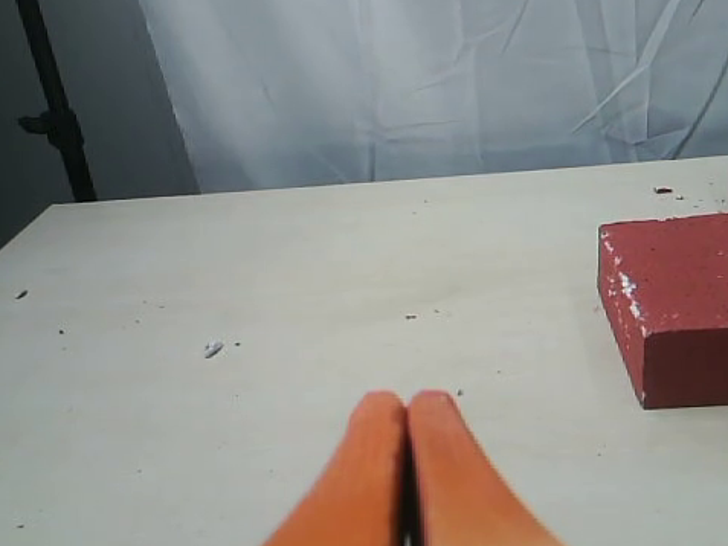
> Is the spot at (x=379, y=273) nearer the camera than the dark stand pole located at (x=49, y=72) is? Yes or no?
yes
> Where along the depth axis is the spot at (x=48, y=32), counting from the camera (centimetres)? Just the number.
73.2
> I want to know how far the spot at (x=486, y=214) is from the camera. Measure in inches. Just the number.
24.1
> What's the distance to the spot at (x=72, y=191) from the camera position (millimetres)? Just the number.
826
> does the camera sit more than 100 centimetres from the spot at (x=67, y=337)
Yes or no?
no
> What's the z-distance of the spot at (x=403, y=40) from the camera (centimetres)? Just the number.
67.3
